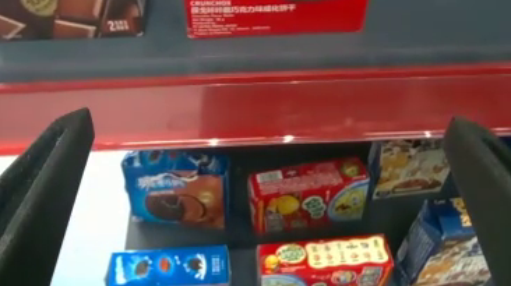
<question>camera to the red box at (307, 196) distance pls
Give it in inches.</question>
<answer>22.7</answer>
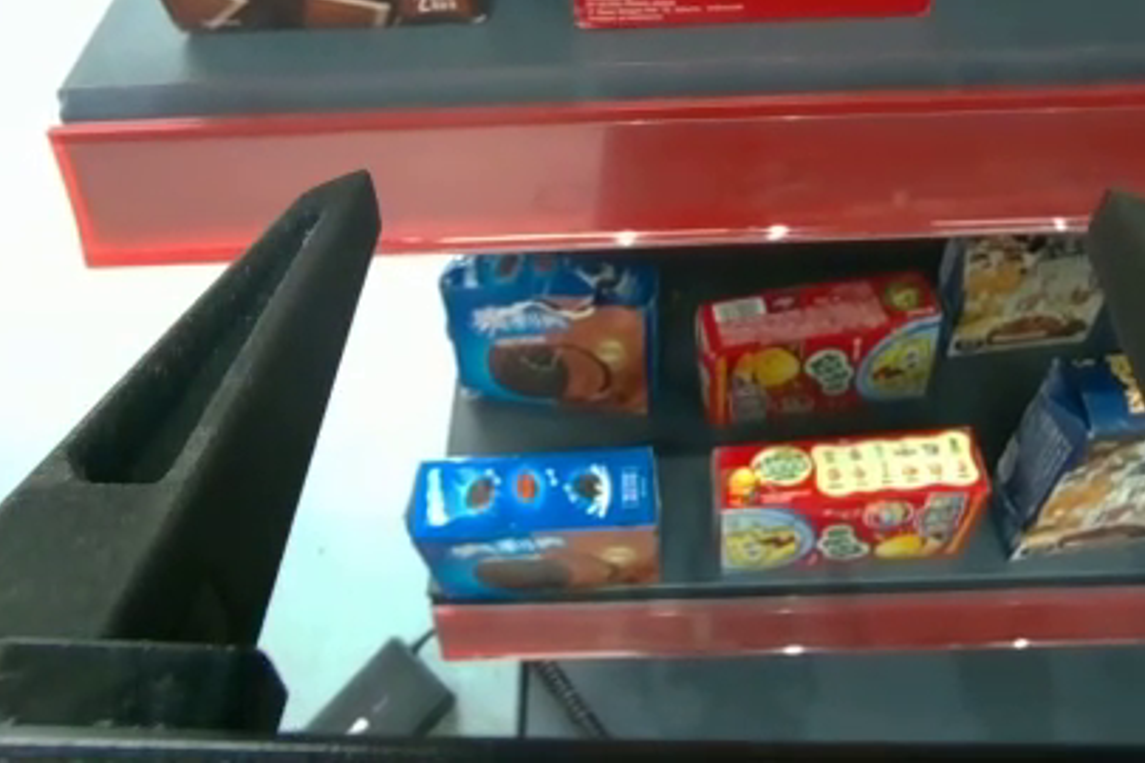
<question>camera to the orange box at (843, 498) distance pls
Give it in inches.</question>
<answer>19.8</answer>
